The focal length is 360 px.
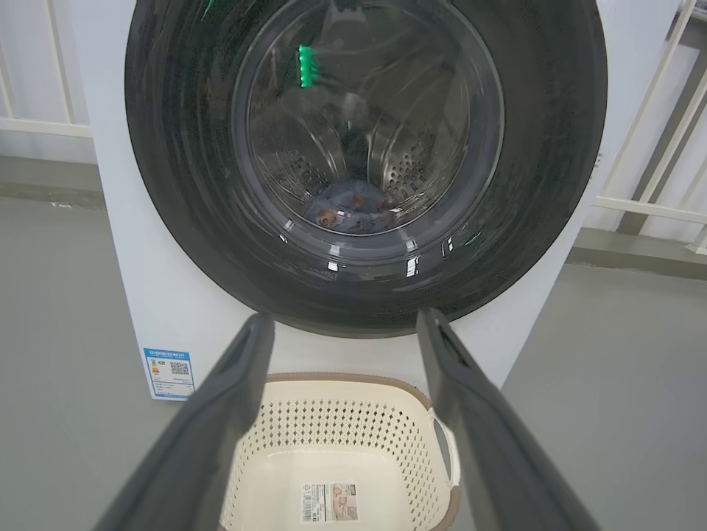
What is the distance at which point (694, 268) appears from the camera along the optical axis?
1347 millimetres

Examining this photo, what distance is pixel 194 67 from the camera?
1.107 feet

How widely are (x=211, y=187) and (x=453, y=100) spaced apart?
28.7 cm

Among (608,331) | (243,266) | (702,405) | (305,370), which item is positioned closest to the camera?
(243,266)

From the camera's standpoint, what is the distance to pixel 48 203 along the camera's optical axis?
1123mm

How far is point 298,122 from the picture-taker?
420mm

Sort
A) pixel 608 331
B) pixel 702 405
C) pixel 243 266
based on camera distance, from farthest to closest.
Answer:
pixel 608 331 → pixel 702 405 → pixel 243 266

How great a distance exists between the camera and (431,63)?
1.238 feet

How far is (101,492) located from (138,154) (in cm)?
44.1

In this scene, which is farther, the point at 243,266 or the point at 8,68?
the point at 8,68

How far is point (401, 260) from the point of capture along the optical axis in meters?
0.46

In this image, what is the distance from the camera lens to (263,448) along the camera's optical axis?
0.54 meters

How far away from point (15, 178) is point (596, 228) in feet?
7.10

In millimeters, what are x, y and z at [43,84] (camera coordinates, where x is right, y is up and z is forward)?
(-970, 566, 1068)

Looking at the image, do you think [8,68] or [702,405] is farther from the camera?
[8,68]

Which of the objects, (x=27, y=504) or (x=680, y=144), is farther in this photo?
(x=680, y=144)

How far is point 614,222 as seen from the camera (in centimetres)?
152.7

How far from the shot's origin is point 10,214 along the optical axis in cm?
104.1

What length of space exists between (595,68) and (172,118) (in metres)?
0.41

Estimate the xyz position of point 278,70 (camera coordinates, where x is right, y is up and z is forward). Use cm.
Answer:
(-8.0, 20.6, 37.3)

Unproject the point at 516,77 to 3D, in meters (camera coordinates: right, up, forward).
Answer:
(0.160, 0.185, 0.343)

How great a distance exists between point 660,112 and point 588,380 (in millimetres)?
1089

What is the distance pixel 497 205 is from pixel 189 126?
34.5 centimetres
